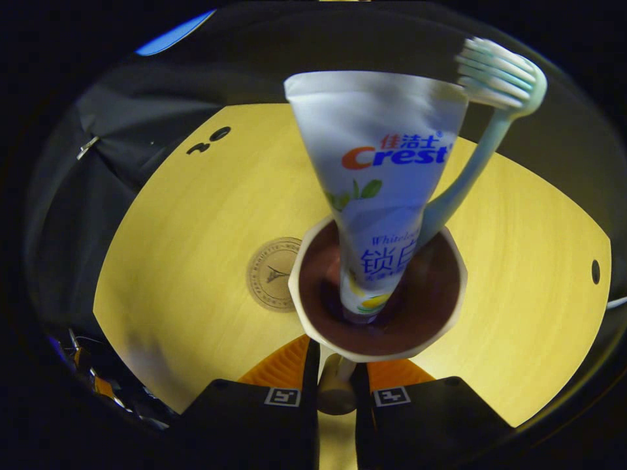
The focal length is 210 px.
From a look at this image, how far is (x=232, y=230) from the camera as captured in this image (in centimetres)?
27.6

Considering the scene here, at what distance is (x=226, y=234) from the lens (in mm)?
276

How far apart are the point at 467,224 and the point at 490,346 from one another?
17.2 cm

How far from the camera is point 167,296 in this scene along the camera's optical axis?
0.256 metres

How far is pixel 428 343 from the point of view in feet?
0.234

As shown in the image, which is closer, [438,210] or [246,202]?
[438,210]

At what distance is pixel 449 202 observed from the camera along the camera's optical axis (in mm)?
70

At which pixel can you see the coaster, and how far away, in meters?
(272, 273), 0.235 meters

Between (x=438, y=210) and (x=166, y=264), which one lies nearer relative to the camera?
(x=438, y=210)

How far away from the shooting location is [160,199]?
0.365 m

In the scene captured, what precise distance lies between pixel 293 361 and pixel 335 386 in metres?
0.028

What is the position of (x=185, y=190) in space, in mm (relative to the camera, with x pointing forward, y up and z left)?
(349, 98, 253)

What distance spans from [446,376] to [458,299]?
16.5cm

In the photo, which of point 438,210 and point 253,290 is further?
point 253,290

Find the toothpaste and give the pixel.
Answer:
(379, 189)

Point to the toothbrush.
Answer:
(485,150)

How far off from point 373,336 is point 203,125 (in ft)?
2.242

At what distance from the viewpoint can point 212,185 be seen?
33.1 centimetres

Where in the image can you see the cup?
[377,294]

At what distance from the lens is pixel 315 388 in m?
0.072

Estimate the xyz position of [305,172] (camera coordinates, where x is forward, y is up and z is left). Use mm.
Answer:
(293, 102, 12)
